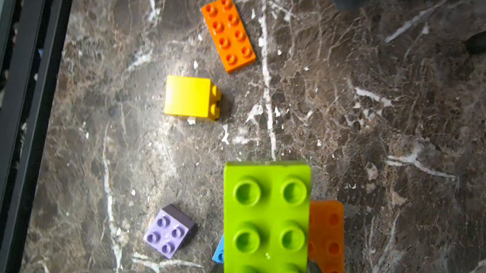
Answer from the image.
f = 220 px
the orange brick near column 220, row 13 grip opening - 0.032 metres
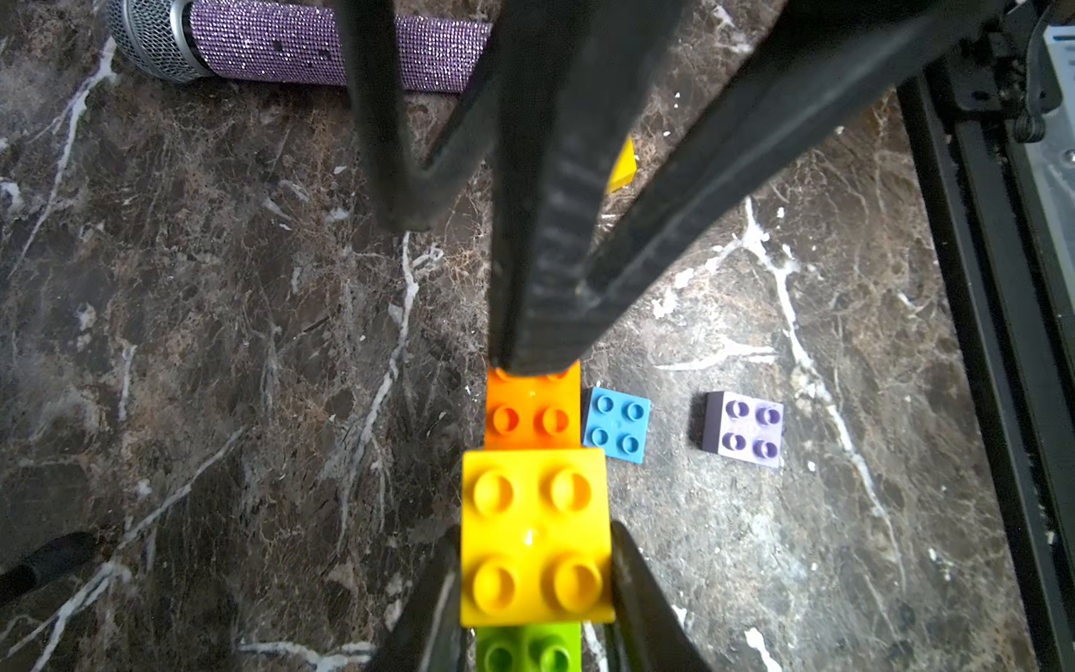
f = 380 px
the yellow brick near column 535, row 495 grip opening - 0.031 metres
